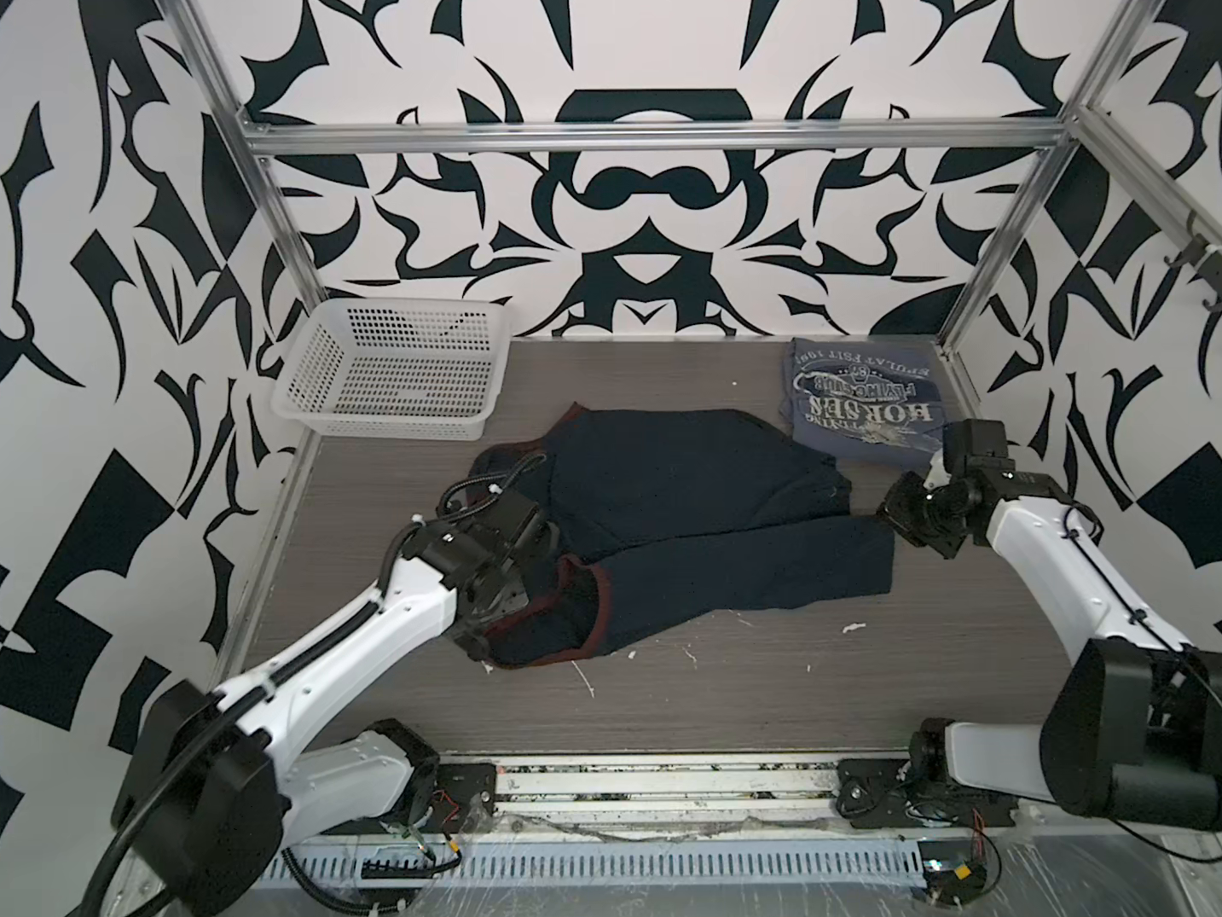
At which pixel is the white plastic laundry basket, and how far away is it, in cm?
(375, 366), 118.8 cm
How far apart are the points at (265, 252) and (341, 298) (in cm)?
15.5
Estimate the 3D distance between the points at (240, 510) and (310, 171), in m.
0.54
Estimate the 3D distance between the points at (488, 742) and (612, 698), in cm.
16.2
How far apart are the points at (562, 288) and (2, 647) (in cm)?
87.0
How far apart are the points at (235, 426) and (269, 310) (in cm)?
21.5
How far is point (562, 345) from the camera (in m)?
1.27
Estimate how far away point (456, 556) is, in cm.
57.6
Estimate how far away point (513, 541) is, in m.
0.65
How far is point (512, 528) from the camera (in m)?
0.65
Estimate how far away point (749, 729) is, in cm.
80.7
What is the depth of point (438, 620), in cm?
55.1
